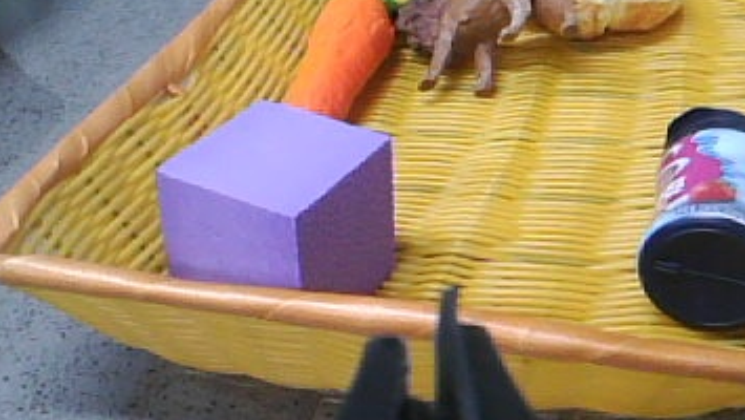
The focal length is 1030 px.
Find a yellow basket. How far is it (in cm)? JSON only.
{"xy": [527, 185], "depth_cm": 44.9}
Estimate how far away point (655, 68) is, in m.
0.529
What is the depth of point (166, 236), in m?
0.361
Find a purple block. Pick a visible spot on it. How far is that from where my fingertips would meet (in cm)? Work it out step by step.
Where the fingertips would meet: pixel (437, 413), depth ≈ 11.7 cm
Purple block: pixel (280, 200), depth ≈ 33.4 cm
Ahead = object depth − fingertip depth = 33.4 − 11.7 = 21.7 cm
Right of the fingertips ≈ -4.5 cm
Down from the fingertips ≈ -0.9 cm
Distance = √(ahead² + right² + down²) = √(21.7² + (-4.5)² + (-0.9)²) = 22.2 cm
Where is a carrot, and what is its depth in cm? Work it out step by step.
Position in the image: (349, 43)
Edges: (325, 4), (393, 26)
Apparent size = √((393 − 325)² + (26 − 4)²) = 71 px
Physical size ≈ 3.6 cm
Distance from the camera = focal length × physical size ÷ apparent size = 1030 × 3.6 ÷ 71 = 52.2 cm
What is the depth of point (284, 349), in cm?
31.7
